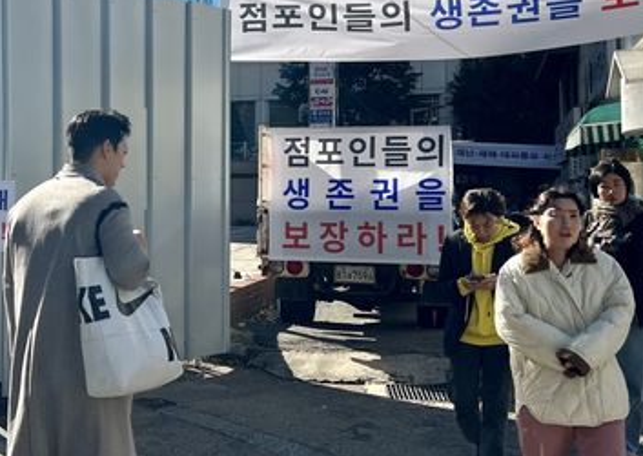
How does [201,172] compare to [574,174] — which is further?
[574,174]

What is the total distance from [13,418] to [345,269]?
769cm

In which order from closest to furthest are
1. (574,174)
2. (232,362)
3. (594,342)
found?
(594,342), (232,362), (574,174)

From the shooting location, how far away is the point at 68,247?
323 cm

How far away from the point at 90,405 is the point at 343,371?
18.6 feet

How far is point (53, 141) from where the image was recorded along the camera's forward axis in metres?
6.98

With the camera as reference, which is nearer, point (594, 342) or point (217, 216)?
point (594, 342)

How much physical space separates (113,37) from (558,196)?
14.9 ft

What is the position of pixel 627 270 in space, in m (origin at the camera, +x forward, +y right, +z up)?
(5.72, 1.76, -0.24)

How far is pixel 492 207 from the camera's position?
5381mm

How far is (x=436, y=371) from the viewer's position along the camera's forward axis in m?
8.69

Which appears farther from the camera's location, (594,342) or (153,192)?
(153,192)

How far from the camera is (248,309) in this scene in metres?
11.7

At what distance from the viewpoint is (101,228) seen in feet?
10.6

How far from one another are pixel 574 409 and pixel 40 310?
6.93ft

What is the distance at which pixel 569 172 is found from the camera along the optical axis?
33.4 meters

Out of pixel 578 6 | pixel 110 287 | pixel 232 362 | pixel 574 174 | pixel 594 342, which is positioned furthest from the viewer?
pixel 574 174

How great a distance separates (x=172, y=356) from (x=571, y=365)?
157cm

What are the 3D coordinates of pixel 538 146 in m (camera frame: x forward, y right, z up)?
(36.61, 8.13, 3.10)

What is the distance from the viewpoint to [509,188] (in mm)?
37367

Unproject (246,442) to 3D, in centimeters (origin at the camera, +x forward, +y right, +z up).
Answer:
(623, -50, -142)

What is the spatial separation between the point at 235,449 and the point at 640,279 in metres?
2.67

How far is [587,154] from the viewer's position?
79.2 ft
